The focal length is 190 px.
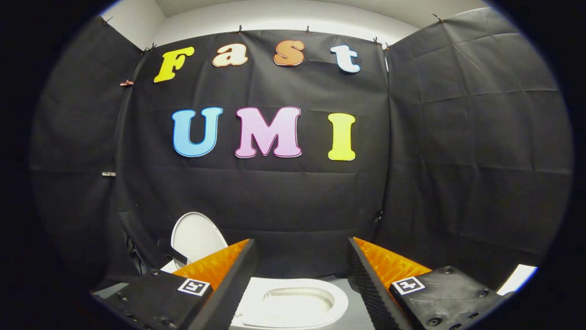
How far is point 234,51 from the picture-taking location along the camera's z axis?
38.32 inches

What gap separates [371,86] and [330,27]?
0.672 meters

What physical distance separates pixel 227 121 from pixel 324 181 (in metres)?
0.676

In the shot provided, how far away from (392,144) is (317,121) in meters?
0.493

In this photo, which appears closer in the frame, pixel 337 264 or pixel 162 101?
pixel 162 101

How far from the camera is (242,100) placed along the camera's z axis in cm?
98.6

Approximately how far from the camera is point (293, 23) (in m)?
0.990

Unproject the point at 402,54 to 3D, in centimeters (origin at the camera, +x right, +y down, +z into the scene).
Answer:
(68.8, -81.5, 81.8)

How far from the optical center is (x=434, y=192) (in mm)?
705

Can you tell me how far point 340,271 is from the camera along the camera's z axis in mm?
1102

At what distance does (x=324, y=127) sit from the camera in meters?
1.017

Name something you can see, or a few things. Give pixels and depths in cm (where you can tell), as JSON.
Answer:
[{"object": "small white ceramic toilet", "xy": [291, 310]}, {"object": "black cloth wall", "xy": [276, 204], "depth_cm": 101.4}]

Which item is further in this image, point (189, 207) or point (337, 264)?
point (337, 264)

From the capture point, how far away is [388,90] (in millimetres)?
1000

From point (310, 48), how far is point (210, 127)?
876 millimetres

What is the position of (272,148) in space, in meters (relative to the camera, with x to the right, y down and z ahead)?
(-0.113, -0.105, 1.003)

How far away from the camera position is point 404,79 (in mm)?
853
